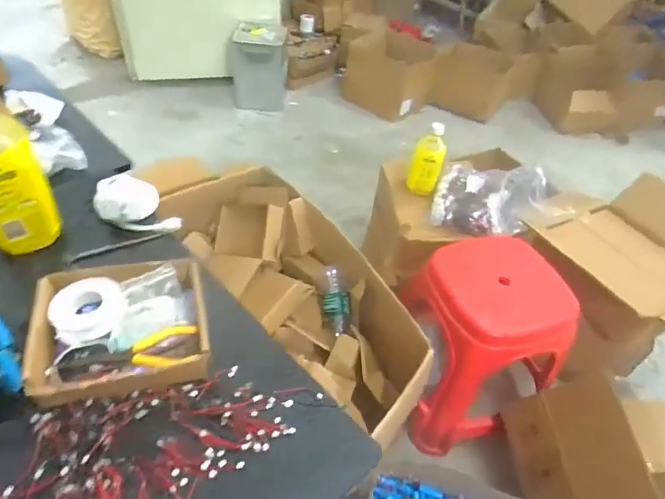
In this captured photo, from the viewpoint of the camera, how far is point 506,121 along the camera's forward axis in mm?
2121

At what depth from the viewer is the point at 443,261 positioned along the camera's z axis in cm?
104.4

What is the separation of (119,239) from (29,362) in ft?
0.805

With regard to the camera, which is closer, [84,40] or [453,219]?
[453,219]

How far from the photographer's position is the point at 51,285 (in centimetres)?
50.7

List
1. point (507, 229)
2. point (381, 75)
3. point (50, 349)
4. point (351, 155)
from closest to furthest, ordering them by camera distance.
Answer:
1. point (50, 349)
2. point (507, 229)
3. point (351, 155)
4. point (381, 75)

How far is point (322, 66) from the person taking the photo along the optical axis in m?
2.242

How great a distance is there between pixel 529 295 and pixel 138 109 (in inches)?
73.81

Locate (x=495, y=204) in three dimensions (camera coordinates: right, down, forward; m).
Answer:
(0.402, -0.112, 1.189)

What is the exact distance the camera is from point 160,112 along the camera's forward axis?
215.2cm

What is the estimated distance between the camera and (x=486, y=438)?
1.133m

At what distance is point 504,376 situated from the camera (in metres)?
1.270

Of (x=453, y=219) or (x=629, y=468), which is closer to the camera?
(x=629, y=468)

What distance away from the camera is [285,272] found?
122.4cm

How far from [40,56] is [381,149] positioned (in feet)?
5.482

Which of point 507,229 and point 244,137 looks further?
point 244,137

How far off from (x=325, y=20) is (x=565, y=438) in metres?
2.143

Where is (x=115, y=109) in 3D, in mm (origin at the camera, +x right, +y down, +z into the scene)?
(-989, -638, 2118)

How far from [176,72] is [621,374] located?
2.075 meters

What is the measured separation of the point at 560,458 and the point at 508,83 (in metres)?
1.613

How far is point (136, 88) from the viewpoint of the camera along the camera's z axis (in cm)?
219.8

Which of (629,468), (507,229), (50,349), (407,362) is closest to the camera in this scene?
(50,349)

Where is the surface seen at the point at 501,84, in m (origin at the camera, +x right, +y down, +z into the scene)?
(0.730, -0.715, 2.080)
